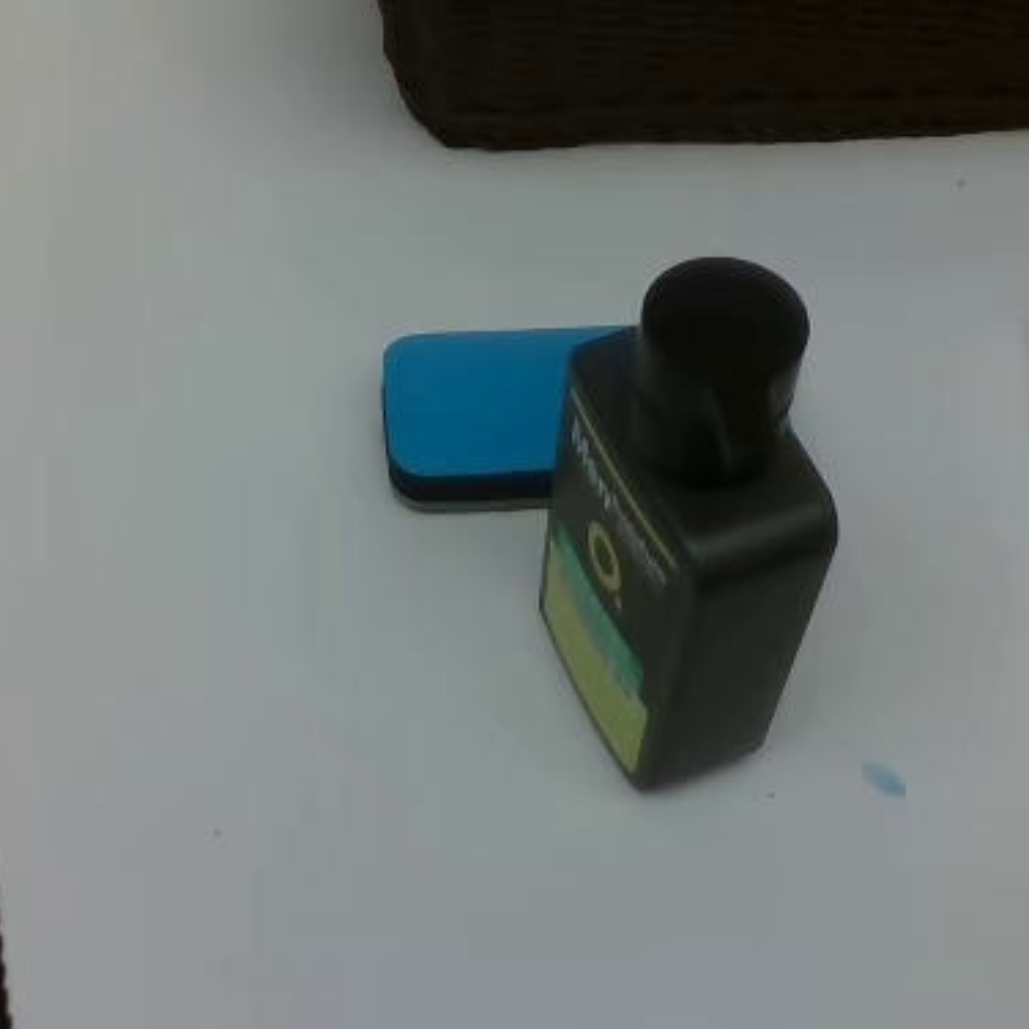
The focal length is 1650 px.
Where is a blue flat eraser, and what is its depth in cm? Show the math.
Location: (469, 406)
Endpoints: (499, 332), (505, 507)
Apparent size = √((505 − 499)² + (507 − 332)²) = 175 px
Real size ≈ 5.0 cm
Distance = focal length × real size / apparent size = 1650 × 5.0 / 175 = 47.1 cm
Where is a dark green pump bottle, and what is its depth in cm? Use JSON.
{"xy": [688, 562], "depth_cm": 32.3}
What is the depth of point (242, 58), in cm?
54.3
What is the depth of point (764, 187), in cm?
52.5
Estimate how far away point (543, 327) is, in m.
0.486
